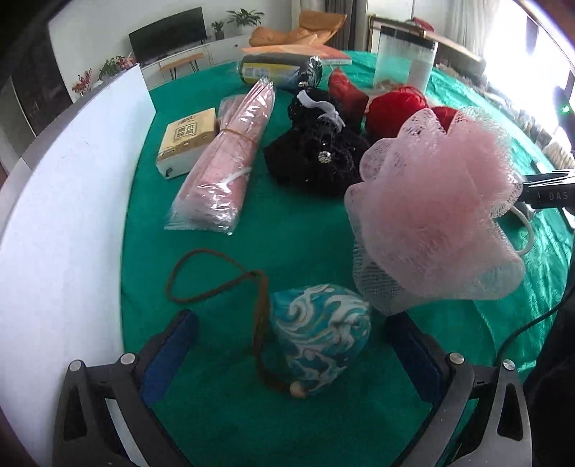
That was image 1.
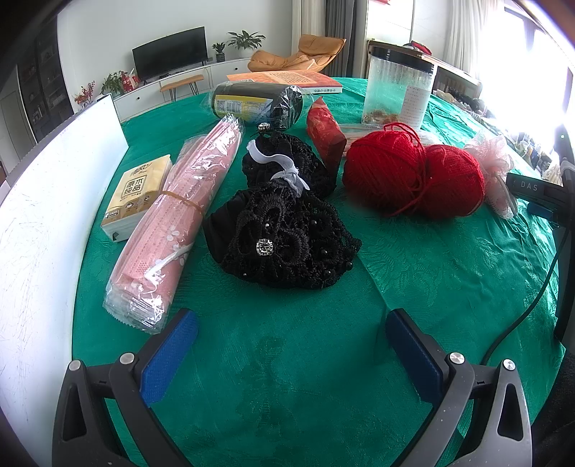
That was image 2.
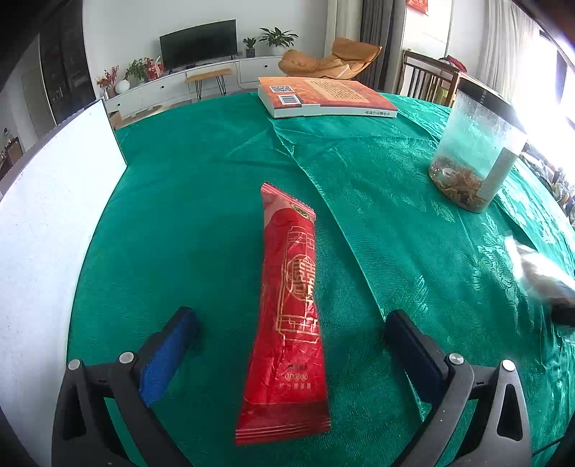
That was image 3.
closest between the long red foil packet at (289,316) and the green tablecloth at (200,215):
The long red foil packet.
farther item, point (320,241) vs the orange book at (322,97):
The orange book at (322,97).
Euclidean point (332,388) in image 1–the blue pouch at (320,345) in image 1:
0.041 metres.
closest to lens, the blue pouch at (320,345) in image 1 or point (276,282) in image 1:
The blue pouch at (320,345) in image 1.
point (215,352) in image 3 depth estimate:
0.098 metres.
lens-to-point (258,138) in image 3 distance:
0.222 metres.
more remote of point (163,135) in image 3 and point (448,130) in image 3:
Point (163,135) in image 3.
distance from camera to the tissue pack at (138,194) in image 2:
0.138 metres.
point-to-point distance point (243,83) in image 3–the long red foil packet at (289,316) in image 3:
2.689 metres.
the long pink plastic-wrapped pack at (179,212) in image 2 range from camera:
0.126 metres.
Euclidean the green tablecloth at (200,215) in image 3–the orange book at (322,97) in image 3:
0.252 metres.
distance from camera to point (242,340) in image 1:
0.108 metres.
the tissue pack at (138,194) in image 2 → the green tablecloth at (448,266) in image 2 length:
0.239 metres.
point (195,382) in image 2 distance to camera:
0.089 metres.
